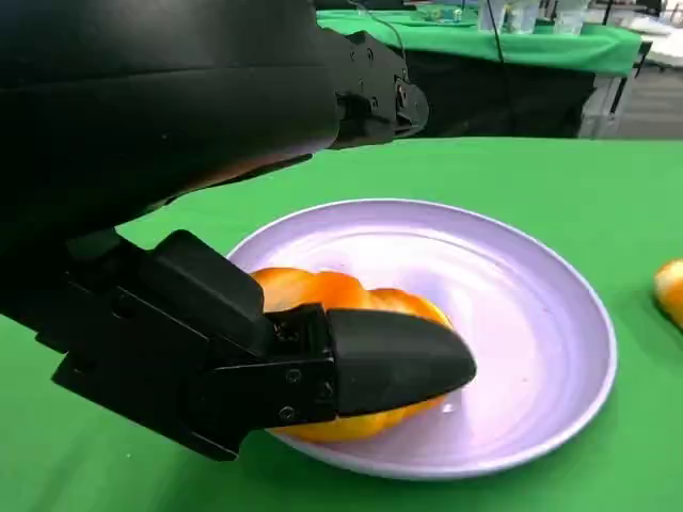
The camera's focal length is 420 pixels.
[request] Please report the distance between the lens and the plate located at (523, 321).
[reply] The plate located at (523, 321) sits about 222 millimeters away.
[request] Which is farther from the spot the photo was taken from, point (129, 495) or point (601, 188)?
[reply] Point (601, 188) is further.
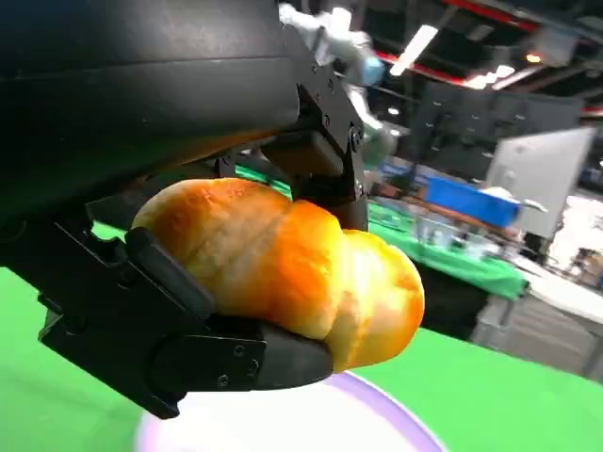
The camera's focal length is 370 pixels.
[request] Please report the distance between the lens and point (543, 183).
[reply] Point (543, 183) sits about 1296 millimeters away.
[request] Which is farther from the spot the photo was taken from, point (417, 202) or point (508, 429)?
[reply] Point (417, 202) is further.
